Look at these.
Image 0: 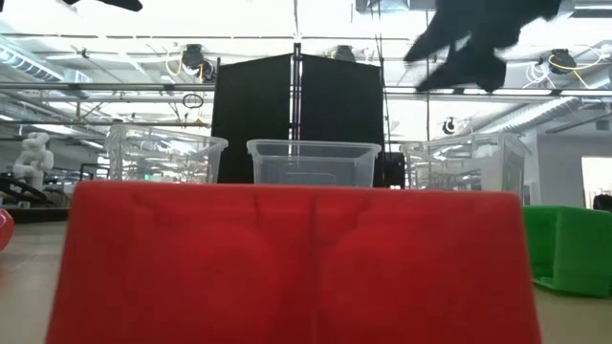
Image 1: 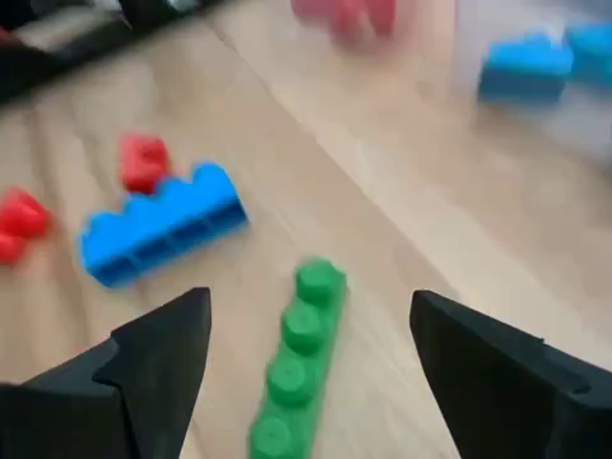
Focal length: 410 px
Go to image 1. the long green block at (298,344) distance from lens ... 10 inches.
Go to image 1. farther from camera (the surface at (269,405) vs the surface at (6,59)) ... The surface at (6,59).
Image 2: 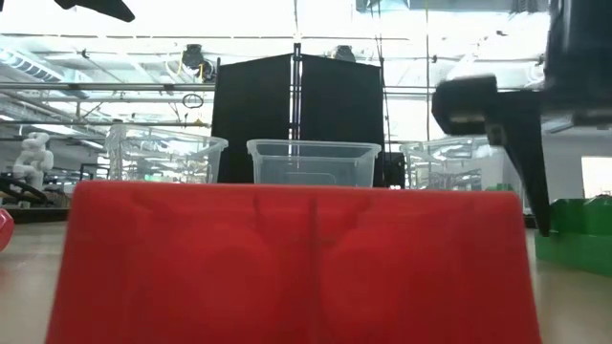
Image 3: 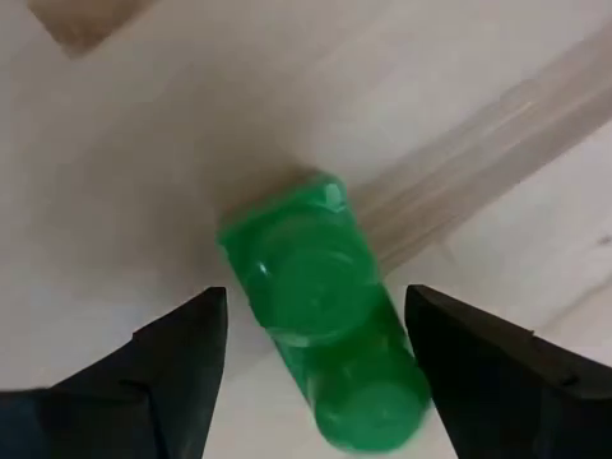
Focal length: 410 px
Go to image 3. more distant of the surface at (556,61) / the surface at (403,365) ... The surface at (556,61).
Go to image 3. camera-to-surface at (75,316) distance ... 5 inches.
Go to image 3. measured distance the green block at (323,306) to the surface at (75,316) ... 3 inches.
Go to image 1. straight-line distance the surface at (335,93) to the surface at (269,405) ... 12 inches.
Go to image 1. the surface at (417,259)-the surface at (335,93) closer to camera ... The surface at (417,259).
